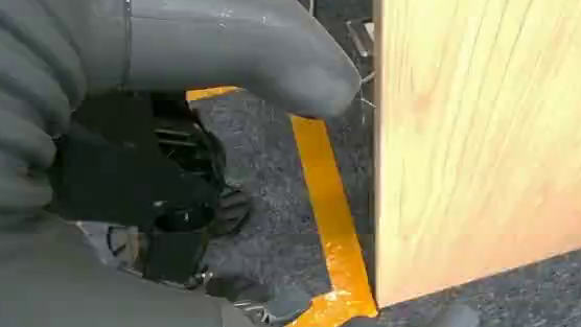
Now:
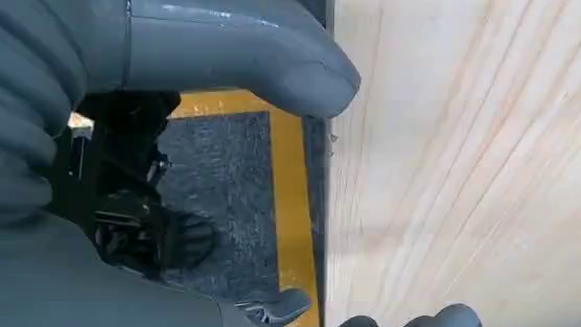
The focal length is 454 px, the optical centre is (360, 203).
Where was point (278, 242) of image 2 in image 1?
[311, 198]
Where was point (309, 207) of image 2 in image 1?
[336, 161]
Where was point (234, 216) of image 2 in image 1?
[265, 181]
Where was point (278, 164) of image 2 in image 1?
[297, 127]
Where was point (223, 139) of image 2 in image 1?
[240, 113]
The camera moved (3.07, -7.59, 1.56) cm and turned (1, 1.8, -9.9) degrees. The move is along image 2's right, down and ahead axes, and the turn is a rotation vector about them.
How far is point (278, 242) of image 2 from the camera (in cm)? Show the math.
Match in image 1: (311, 198)
Lens distortion: small
With the camera's turn undone = (311, 198) rotated by (-1, -1.8, 9.9) degrees = (298, 196)
Parallax in y = 196 − 242 = -46 px
Pixels from centre = 196 − 203 = -7 px
Depth = (focal length × move down − pixels from centre × move ahead) ÷ parallax = (454 × (-7.59) − (-7) × 1.56) ÷ (-46) = (-3445.86 − (-10.92)) ÷ (-46) = -3434.94 ÷ (-46) = 74.7 cm
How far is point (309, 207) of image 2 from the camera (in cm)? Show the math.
Match in image 1: (336, 161)
Lens distortion: small
With the camera's turn undone = (336, 161) rotated by (-1, -1.8, 9.9) degrees = (329, 164)
Parallax in y = 164 − 207 = -43 px
Pixels from centre = 164 − 203 = -39 px
Depth = (focal length × move down − pixels from centre × move ahead) ÷ parallax = (454 × (-7.59) − (-39) × 1.56) ÷ (-43) = (-3445.86 − (-60.84)) ÷ (-43) = -3385.02 ÷ (-43) = 78.7 cm
